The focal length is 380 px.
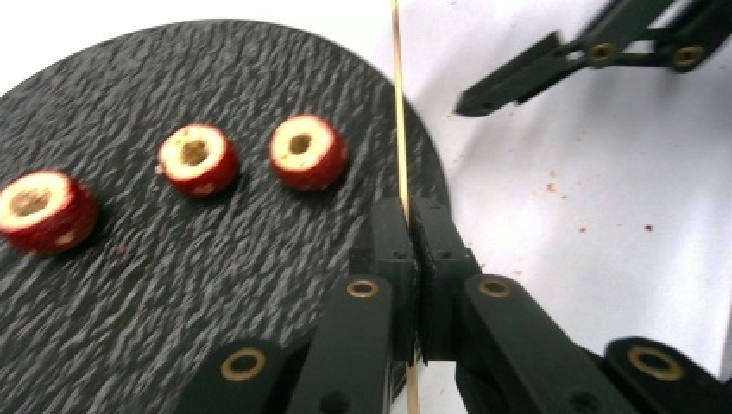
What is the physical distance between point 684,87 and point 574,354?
218mm

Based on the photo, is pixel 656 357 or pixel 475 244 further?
pixel 475 244

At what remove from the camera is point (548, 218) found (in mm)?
166

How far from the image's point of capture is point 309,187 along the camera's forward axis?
15.0cm

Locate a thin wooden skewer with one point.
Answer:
(397, 104)

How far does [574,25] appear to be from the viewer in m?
0.219

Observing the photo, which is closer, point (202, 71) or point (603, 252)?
point (603, 252)

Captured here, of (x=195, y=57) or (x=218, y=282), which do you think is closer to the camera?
(x=218, y=282)

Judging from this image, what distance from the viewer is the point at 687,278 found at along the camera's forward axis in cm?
15.4

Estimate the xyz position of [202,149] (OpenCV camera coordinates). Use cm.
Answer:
(-6.8, -2.4, 15.5)

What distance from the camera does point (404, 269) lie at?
0.077 metres

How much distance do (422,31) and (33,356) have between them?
231 mm

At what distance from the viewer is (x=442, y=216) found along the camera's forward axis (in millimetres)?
92

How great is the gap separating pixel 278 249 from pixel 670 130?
199 mm

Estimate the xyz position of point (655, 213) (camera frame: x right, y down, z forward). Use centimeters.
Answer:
(13.0, 0.3, 16.7)

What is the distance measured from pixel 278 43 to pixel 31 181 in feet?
0.386

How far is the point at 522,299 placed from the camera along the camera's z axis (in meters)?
0.067

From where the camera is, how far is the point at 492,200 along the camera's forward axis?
0.170 metres
